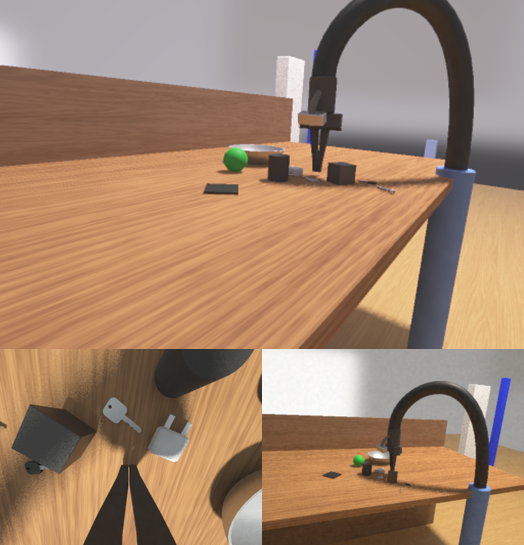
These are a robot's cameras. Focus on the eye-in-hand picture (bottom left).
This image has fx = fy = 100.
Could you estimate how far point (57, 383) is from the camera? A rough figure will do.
0.10 m
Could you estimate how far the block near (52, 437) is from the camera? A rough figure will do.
0.08 m
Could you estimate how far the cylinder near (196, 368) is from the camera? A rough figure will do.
0.06 m
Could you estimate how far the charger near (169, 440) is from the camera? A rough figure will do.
0.11 m
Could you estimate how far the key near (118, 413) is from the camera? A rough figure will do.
0.11 m
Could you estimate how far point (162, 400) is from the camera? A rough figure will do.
0.11 m
